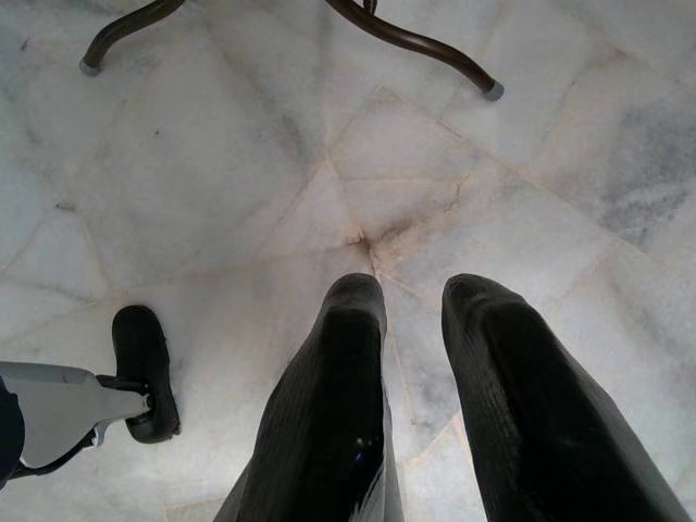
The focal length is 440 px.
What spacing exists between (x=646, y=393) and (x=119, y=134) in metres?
0.877

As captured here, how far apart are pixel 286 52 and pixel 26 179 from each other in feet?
1.481

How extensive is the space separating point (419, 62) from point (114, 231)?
535mm

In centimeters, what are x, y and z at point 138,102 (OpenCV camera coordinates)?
(-33.4, -24.4, 68.7)

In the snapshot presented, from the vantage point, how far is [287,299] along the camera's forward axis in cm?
64.4

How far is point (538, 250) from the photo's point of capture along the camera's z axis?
2.116 feet

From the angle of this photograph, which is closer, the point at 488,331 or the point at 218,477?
the point at 488,331

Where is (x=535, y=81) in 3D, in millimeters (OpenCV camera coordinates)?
(287, -273, 675)

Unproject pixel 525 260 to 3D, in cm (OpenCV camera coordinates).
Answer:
(25.8, 0.5, 64.4)

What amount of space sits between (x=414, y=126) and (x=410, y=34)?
0.469ft

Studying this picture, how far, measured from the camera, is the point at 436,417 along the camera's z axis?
62.2 centimetres

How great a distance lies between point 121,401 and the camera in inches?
20.50

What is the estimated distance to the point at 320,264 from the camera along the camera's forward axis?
0.649m

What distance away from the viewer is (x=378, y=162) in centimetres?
66.4

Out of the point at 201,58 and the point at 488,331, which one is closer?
the point at 488,331

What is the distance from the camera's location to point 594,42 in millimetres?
683

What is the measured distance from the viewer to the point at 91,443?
455mm

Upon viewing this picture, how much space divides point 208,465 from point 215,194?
0.397m

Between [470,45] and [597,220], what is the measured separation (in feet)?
1.089

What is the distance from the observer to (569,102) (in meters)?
0.671
